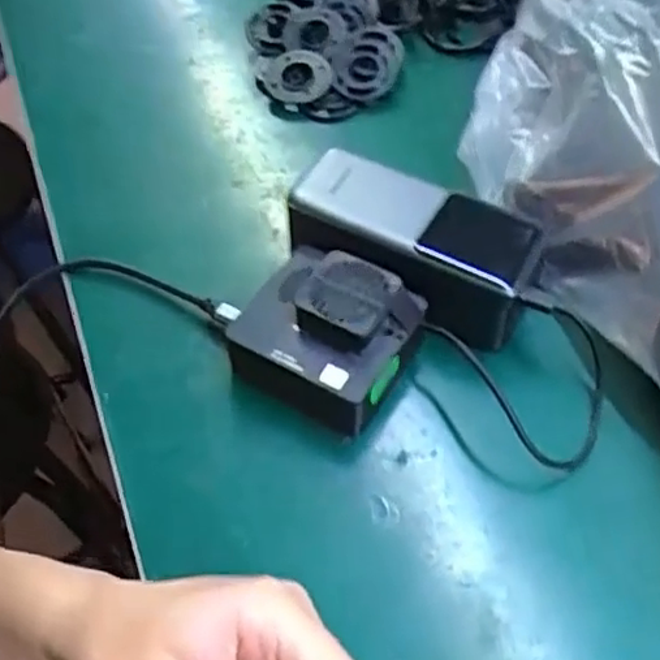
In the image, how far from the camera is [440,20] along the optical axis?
0.582 meters

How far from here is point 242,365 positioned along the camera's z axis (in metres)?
0.386

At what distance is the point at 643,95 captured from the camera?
0.403 m

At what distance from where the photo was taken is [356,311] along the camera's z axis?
1.231ft

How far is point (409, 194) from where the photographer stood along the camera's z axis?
428 mm

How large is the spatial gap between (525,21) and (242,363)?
0.985 ft

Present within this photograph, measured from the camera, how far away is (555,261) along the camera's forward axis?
0.416 metres

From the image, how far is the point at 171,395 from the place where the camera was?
39.8cm

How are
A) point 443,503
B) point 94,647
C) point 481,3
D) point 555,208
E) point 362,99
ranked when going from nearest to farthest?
point 94,647 < point 443,503 < point 555,208 < point 362,99 < point 481,3

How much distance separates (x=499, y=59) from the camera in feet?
1.645

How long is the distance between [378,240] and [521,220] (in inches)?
2.86

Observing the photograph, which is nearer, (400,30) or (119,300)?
(119,300)

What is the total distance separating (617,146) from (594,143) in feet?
0.048

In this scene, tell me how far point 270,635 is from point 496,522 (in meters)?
0.140

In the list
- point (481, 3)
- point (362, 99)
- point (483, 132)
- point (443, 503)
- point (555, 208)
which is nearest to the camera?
point (443, 503)

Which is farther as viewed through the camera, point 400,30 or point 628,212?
point 400,30

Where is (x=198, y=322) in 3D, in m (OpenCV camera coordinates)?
(-0.071, -0.004, 0.427)

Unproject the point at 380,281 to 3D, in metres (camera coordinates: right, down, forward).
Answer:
(0.024, -0.023, 0.384)

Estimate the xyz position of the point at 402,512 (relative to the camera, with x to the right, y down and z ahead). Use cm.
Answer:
(3.3, 8.3, 36.0)

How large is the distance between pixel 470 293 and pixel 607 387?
0.084 m

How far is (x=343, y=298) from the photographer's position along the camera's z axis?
0.378m

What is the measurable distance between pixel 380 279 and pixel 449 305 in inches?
1.47
